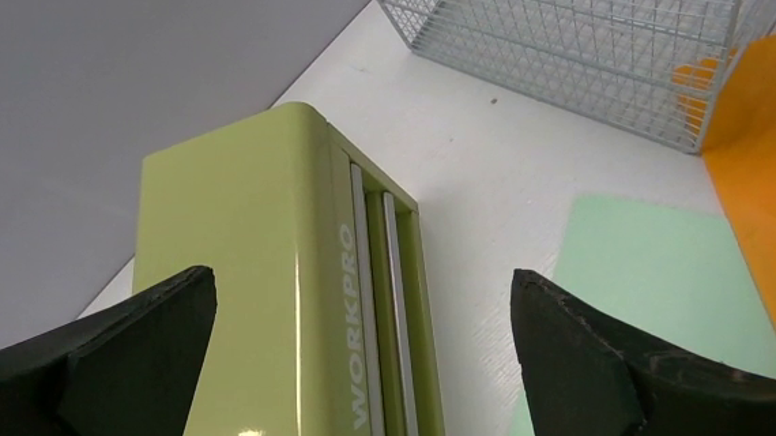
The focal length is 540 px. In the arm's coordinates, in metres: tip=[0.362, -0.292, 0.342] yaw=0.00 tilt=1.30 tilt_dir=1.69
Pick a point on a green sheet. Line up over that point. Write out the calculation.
Green sheet: at (663, 269)
Spot straight below the gripper: (533, 385)
Gap right in the picture ~ 0.108 m
Gap up in the picture ~ 0.081 m
Picture right, in the arm's axes = (cos(yaw), sin(yaw)) = (cos(0.00), sin(0.00)) = (1.000, 0.000)
Picture up, in the arm's axes = (-sin(yaw), cos(yaw)) = (0.000, 1.000)
Move = gap right * picture right + gap up * picture up = 0.108 * (1.000, 0.000) + 0.081 * (0.000, 1.000) = (0.108, 0.081) m
Target = tip + move = (0.362, -0.292) + (0.108, 0.081) = (0.470, -0.211) m
Length of the move = sqrt(0.108**2 + 0.081**2) = 0.135 m
Lined up before moving (within 0.02 m)? 0.135 >= 0.02, so no
